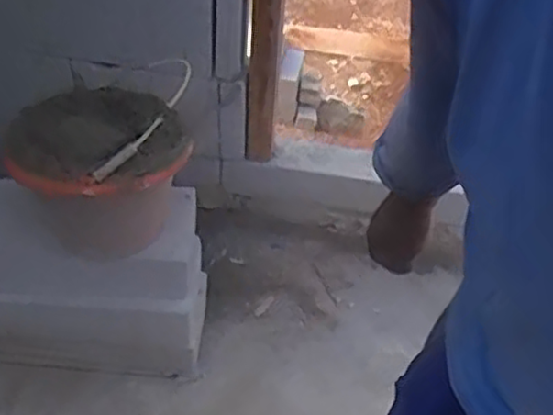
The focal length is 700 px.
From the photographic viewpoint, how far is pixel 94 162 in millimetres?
1035

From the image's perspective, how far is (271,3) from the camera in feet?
4.091

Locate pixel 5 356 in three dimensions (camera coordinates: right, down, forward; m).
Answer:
(-0.494, 0.272, 1.270)

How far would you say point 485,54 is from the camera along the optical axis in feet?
0.917

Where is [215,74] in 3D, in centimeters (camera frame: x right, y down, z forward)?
(-11.8, -25.3, 134.2)

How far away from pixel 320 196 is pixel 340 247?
129 mm

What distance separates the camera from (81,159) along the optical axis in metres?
1.047

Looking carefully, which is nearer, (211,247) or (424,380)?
(424,380)

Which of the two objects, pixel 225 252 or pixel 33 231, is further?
pixel 225 252

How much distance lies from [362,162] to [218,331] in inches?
18.45

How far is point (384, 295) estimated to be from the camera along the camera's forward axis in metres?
1.509

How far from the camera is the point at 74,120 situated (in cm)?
108.9

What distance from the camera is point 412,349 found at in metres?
1.416

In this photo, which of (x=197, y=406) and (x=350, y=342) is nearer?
(x=197, y=406)

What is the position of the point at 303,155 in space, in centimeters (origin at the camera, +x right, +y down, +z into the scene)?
(5.7, -11.2, 152.1)

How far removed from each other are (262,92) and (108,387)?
62.8cm

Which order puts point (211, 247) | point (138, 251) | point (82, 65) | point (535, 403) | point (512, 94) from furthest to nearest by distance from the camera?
point (211, 247) → point (82, 65) → point (138, 251) → point (535, 403) → point (512, 94)

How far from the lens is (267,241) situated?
1577 mm

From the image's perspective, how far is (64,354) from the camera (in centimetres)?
126.0

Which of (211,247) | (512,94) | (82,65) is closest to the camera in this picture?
(512,94)

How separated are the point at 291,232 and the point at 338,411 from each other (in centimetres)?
43.5

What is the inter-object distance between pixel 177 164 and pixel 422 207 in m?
0.503

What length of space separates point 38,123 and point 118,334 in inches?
15.91
